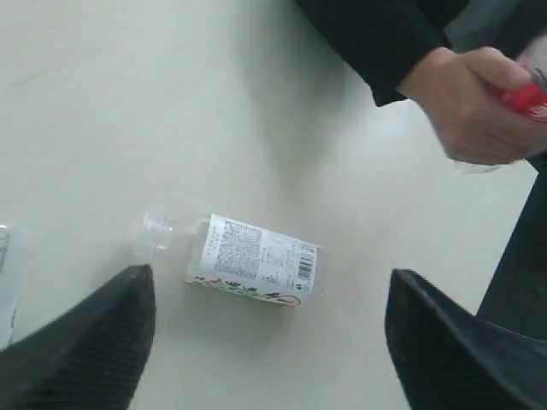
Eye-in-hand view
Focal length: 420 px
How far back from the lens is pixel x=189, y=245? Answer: Around 421 millimetres.
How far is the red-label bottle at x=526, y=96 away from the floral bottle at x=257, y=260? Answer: Around 243 millimetres.
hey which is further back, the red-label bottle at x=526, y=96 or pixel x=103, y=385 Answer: The red-label bottle at x=526, y=96.
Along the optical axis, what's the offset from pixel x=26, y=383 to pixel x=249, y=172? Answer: Around 410 millimetres.
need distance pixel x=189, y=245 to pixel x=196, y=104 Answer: Around 160 millimetres.
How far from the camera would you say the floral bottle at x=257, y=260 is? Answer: Around 379 millimetres.
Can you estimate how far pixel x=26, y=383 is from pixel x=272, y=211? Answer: Around 407 millimetres.
